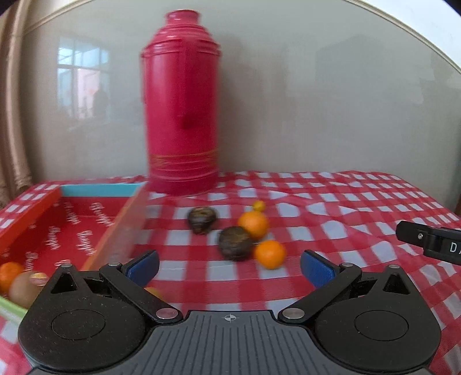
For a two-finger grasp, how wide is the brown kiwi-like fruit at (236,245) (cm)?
3.9 centimetres.

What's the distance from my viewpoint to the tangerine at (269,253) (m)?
0.219 metres.

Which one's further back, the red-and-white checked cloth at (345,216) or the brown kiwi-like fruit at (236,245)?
The red-and-white checked cloth.

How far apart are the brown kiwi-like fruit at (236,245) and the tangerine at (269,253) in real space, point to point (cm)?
4.0 centimetres.

